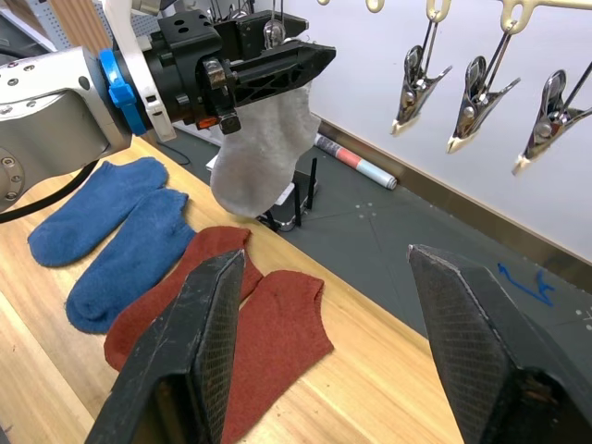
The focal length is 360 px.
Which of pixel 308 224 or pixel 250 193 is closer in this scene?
pixel 250 193

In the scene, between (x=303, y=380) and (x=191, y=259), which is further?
(x=191, y=259)

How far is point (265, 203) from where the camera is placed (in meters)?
0.38

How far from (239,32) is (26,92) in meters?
0.13

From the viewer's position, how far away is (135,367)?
0.06 metres

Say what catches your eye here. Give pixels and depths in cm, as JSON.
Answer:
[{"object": "light grey sock", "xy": [263, 148], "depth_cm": 32.3}]

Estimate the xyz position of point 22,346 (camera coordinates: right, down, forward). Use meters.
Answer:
(-0.261, 0.122, 0.341)

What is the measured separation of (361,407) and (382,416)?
0.72 inches

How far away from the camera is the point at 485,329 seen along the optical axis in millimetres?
65

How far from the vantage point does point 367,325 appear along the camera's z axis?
33.9cm

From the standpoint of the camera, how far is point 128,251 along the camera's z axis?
0.39m

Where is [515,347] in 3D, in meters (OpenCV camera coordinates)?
(0.037, 0.022, 0.060)

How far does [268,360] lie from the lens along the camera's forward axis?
0.32m

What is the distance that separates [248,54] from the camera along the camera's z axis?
0.25 metres

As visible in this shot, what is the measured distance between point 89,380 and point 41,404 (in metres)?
0.04

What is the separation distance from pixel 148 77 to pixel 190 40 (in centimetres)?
3.1

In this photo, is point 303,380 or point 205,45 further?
point 303,380

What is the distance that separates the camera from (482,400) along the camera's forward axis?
0.219 feet
